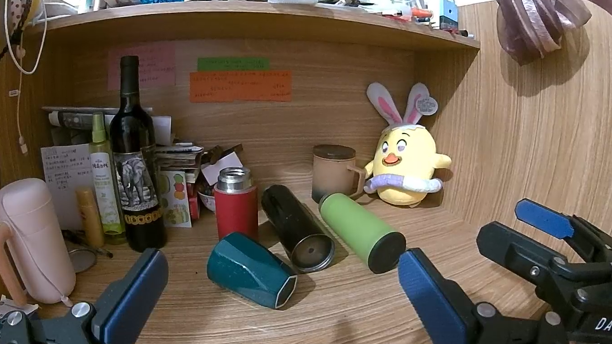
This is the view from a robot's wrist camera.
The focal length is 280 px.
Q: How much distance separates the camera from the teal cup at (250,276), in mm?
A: Approx. 284 mm
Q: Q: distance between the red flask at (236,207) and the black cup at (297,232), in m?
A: Approx. 0.088 m
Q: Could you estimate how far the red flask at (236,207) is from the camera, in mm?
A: Approx. 366 mm
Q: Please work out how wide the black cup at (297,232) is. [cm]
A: Approx. 6.1 cm
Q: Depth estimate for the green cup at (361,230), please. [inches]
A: Approx. 14.8 in
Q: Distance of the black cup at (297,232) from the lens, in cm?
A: Approx. 36.6 cm
